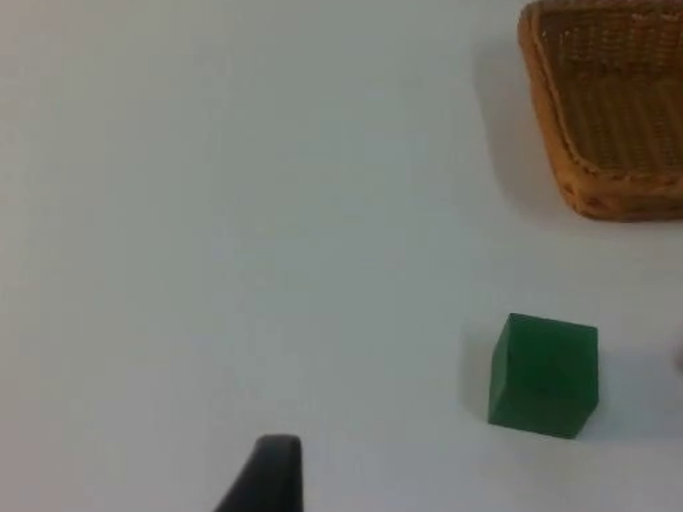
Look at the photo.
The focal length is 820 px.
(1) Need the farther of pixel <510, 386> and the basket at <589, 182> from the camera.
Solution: basket at <589, 182>
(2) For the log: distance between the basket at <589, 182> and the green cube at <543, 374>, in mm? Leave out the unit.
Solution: 137
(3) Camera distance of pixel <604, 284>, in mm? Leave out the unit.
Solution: 548
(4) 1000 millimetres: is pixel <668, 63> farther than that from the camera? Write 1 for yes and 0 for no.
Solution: 0
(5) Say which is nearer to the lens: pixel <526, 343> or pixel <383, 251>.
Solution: pixel <526, 343>
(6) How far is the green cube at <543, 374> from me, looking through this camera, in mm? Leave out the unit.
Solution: 450
